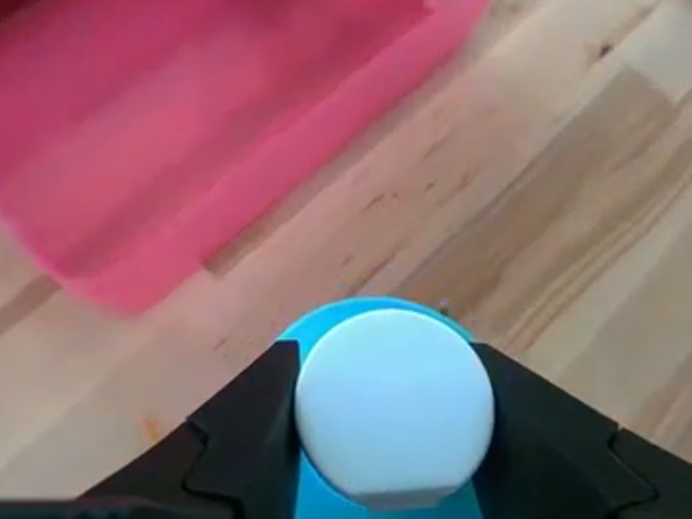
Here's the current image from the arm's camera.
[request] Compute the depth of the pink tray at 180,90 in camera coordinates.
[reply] ~31.7 cm
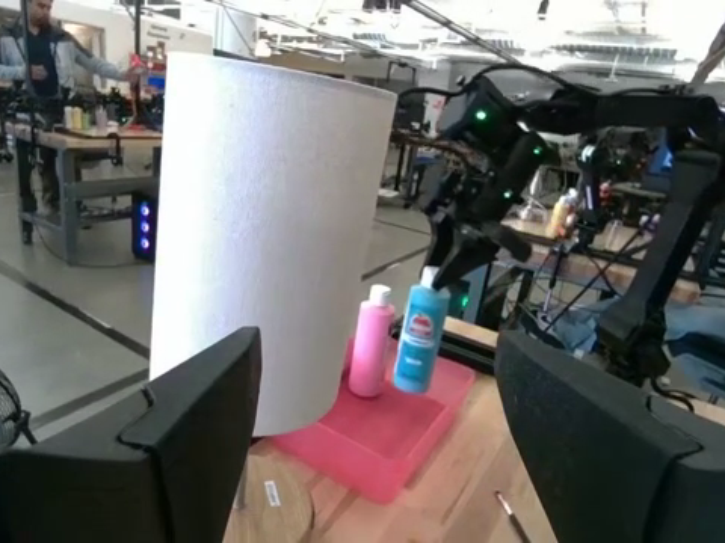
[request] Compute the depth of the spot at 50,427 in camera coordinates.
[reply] ~179.1 cm
